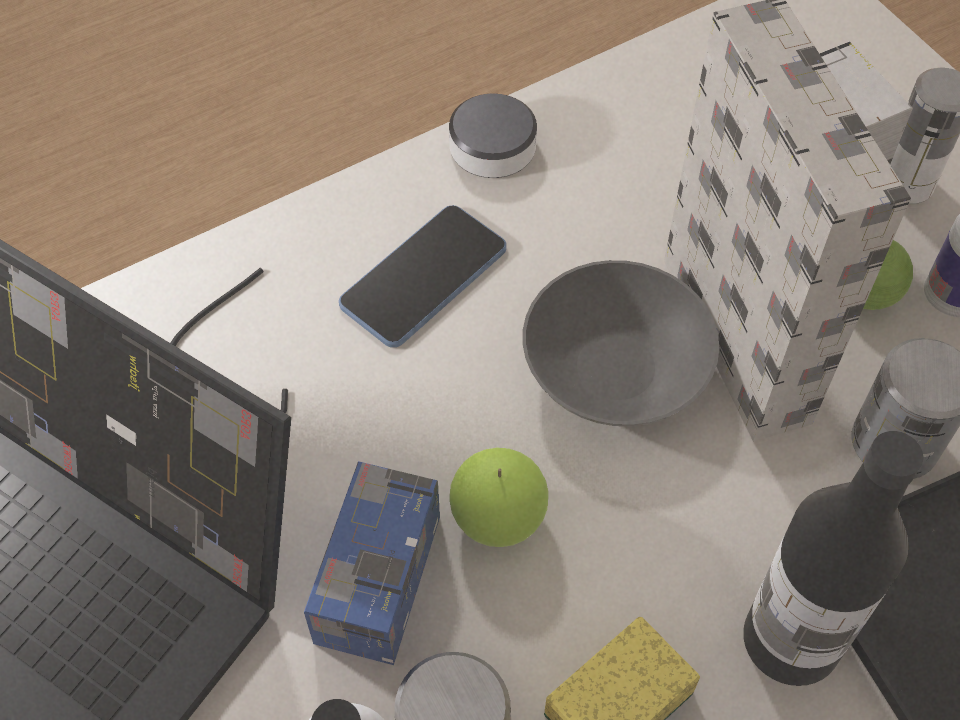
1. So how far is the can located at (913, 399) from pixel (721, 239)?
The Euclidean distance from the can located at (913, 399) to pixel (721, 239) measures 7.7 inches.
2. Pick the farther one: pixel (359, 289) or the box located at (374, 563).
Out of pixel (359, 289) and the box located at (374, 563), the one further from the camera is pixel (359, 289).
3. 19 inches: is pixel (385, 313) farther than that from the camera?
Yes.
4. Range to the can located at (913, 399)?
From the viewpoint of this photo, the can located at (913, 399) is 39.5 inches away.
5. I want to know how far the phone located at (422, 276) is from the camera.
The phone located at (422, 276) has a depth from the camera of 46.9 inches.
6. Tell me how far into the scene pixel (756, 395) sits, measured from the camera.
The camera's distance to pixel (756, 395) comes out to 42.2 inches.
